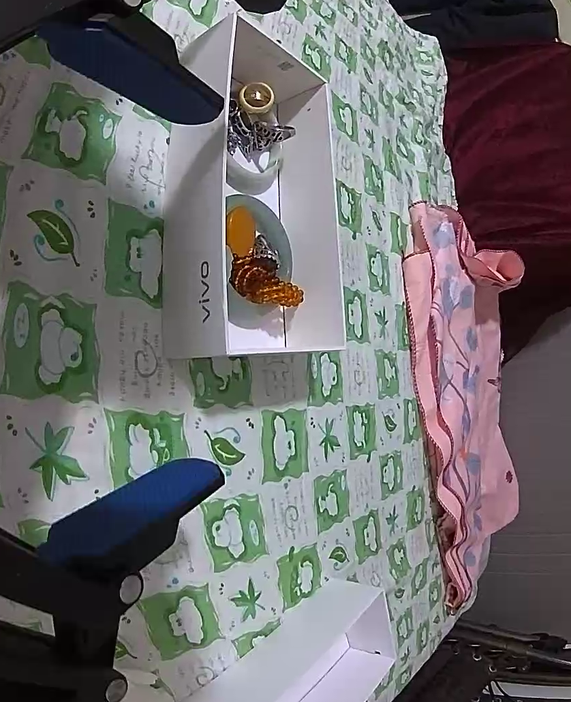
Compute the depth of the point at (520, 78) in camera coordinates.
Looks like 52.3 cm.
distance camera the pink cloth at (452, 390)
Maybe 45.1 cm.
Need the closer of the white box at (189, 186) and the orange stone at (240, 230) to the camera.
That would be the white box.
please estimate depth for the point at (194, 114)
Roughly 8.8 cm from the viewpoint.
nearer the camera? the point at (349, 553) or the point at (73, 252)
The point at (73, 252), I think.
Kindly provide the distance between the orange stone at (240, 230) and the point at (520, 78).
About 65.3 cm.
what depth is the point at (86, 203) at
Estimated at 16.3 cm.
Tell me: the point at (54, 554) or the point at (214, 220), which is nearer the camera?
Pretty sure it's the point at (54, 554).
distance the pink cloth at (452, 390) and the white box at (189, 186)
I'd say 37.7 cm.
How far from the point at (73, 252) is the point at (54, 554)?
Roughly 13.7 cm.
